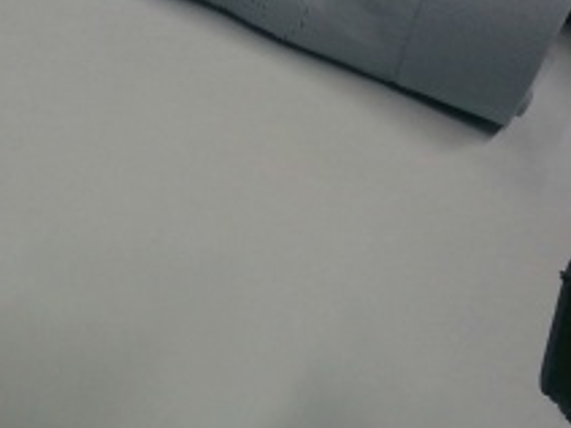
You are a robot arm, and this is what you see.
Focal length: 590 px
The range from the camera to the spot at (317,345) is 17.7cm.
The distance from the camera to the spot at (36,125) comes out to 21.1cm.
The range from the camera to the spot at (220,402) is 15.4cm.
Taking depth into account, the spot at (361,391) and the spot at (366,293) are 3.8cm apart.
